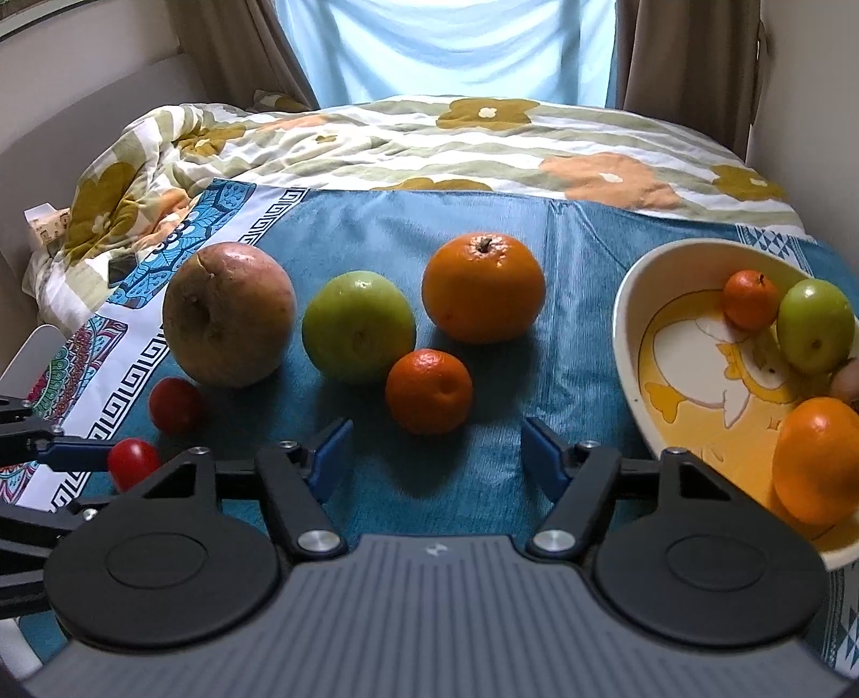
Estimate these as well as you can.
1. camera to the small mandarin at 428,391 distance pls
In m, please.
0.157
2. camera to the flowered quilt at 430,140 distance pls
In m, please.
0.920
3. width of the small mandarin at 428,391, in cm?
3.6
